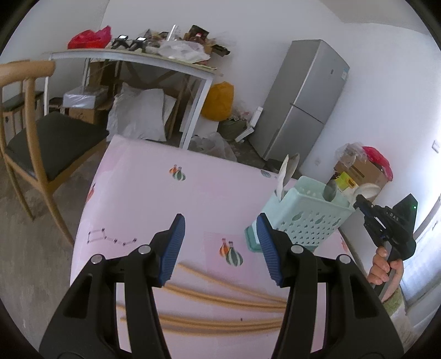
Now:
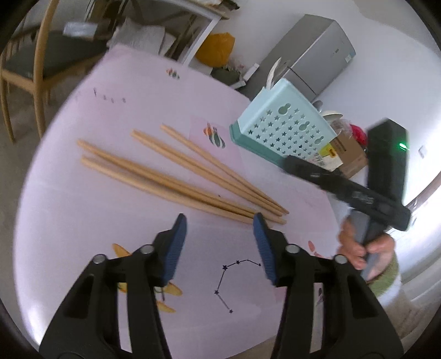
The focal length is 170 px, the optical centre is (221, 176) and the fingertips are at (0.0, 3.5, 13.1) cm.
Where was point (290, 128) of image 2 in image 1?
[306, 226]
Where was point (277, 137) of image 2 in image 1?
[294, 236]
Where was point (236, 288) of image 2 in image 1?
out of view
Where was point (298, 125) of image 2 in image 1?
[314, 221]
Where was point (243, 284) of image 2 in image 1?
out of view
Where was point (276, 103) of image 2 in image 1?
[288, 215]
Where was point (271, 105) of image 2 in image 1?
[284, 218]
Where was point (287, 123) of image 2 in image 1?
[302, 224]
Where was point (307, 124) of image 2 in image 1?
[323, 217]
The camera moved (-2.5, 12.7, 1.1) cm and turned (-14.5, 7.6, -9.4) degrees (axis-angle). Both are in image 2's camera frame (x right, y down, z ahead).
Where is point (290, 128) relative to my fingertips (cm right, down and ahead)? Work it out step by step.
Same point in image 1: (306, 226)
Lens distortion: too large to triangulate
Estimated depth ~ 29.1 cm
Right of the camera ~ 13.0 cm
Down from the camera ~ -8.9 cm
Offset = (right, down, depth) - fingertips = (13.0, -8.9, 29.1) - (0.0, 3.5, 13.1) = (13.0, -12.4, 16.0) cm
Is that point where the fingertips would close? no
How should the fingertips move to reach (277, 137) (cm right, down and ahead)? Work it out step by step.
Same point in image 1: (294, 236)
Lens distortion: too large to triangulate
Estimated depth ~ 30.6 cm
Right of the camera ~ 10.8 cm
Down from the camera ~ -7.4 cm
Offset = (right, down, depth) - fingertips = (10.8, -7.4, 30.6) - (0.0, 3.5, 13.1) = (10.8, -10.9, 17.5) cm
Is that point where the fingertips would close? no
